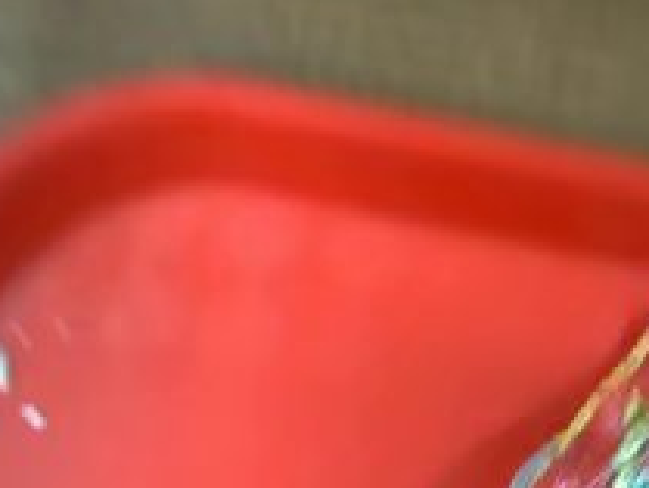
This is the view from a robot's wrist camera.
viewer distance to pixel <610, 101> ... 19.4 cm
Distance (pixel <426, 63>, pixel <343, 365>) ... 6.1 cm
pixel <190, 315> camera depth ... 17.5 cm
